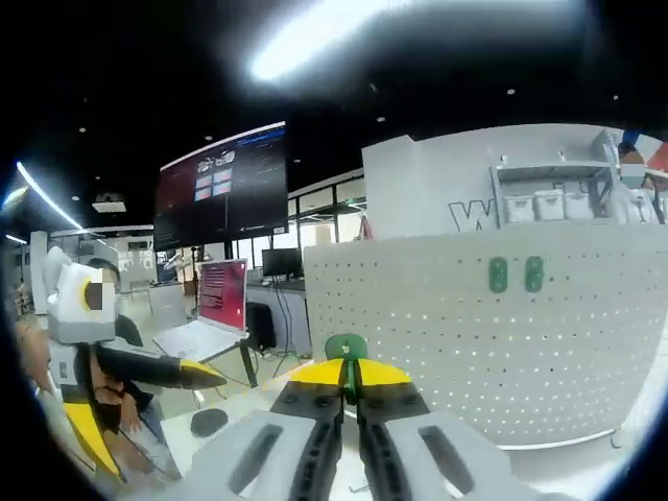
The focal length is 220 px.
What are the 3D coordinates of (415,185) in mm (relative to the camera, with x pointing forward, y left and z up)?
(2577, -858, 889)

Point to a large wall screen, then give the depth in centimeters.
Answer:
(225, 188), 58.6 centimeters

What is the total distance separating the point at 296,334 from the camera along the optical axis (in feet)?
8.096

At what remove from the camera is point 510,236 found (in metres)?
0.217

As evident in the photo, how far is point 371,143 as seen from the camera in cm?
293.6

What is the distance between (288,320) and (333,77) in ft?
8.880

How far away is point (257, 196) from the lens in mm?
577

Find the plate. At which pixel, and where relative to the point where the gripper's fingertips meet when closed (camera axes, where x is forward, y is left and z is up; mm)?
(470, 344), offset (125, -157, -67)

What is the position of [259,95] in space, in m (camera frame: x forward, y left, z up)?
(1.741, 0.931, 1.702)

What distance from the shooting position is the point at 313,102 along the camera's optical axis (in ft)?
6.637

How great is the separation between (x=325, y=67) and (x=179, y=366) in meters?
2.308

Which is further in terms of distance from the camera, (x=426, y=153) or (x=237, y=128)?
(x=426, y=153)

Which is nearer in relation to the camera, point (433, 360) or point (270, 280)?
point (433, 360)

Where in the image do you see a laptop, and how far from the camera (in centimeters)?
(209, 324), 69.6 centimeters

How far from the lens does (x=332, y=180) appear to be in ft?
13.869

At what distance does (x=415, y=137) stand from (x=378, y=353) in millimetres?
3086

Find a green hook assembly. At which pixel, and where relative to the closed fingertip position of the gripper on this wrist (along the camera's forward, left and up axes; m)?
[344, 348], offset (-0.007, 0.013, 0.002)

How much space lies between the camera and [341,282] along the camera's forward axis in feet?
1.246

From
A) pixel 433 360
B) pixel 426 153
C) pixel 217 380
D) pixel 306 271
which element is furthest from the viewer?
pixel 426 153

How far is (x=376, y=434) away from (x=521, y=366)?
295 mm

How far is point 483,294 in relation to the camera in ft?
0.794
